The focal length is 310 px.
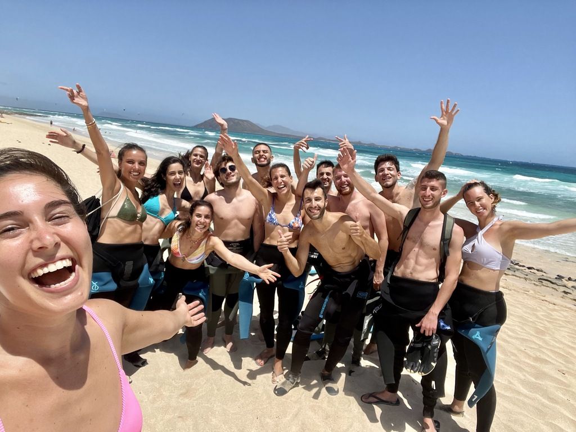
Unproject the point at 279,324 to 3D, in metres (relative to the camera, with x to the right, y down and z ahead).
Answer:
(-0.11, 1.33, 3.84)

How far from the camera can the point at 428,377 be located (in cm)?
330

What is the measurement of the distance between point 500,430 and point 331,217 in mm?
2911

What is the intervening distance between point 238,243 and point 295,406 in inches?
77.7

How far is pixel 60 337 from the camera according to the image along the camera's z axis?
1.13m

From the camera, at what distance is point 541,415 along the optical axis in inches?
142

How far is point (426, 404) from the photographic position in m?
3.33

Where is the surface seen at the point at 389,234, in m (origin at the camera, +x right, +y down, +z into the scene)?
(1.32, 0.25, 4.05)

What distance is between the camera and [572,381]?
14.0 ft

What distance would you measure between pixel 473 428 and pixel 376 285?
70.0 inches

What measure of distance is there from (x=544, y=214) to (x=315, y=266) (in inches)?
718

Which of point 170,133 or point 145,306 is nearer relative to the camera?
point 145,306

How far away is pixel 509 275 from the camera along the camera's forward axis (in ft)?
26.9

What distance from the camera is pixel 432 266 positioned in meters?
3.17

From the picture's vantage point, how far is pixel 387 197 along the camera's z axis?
4430 millimetres

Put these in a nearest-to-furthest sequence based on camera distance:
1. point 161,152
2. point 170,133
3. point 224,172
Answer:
point 224,172, point 161,152, point 170,133

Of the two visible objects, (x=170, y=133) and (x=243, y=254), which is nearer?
(x=243, y=254)

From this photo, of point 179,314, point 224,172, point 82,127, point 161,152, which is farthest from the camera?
point 82,127

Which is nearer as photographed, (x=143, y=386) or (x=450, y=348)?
(x=143, y=386)

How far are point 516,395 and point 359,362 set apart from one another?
1.93 m

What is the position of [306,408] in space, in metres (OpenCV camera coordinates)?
(0.20, 2.08, 3.38)

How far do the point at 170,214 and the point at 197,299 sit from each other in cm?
116

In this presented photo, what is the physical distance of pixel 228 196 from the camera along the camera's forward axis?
14.0 feet
